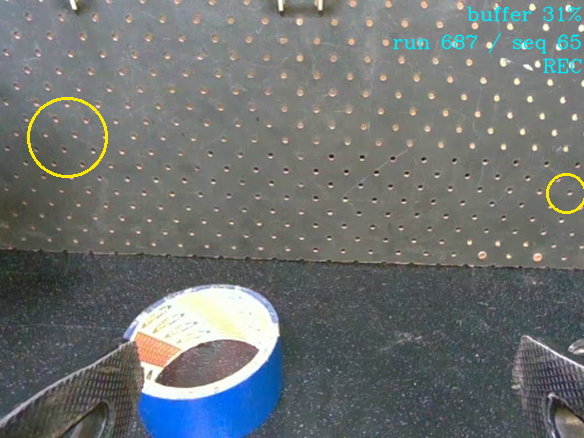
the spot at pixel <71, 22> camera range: 318 mm.
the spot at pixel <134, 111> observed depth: 342 mm.
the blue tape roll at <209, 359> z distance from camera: 289 mm.
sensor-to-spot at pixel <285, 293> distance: 344 mm.
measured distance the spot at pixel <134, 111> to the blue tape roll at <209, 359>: 209 mm.
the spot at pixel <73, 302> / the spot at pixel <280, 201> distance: 192 mm.
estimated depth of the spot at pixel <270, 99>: 322 mm.
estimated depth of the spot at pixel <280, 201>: 359 mm.
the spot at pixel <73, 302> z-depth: 349 mm.
